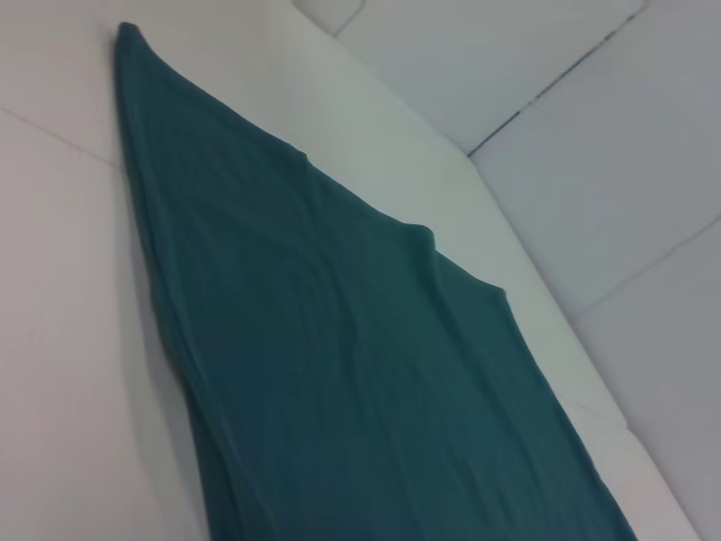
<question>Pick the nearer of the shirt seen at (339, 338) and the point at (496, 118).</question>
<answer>the shirt seen at (339, 338)</answer>
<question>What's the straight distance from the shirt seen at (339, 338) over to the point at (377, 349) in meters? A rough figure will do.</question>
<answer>0.04 m</answer>
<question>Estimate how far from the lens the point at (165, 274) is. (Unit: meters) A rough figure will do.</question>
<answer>0.35 m</answer>
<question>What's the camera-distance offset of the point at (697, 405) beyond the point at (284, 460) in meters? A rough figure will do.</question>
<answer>0.59 m</answer>
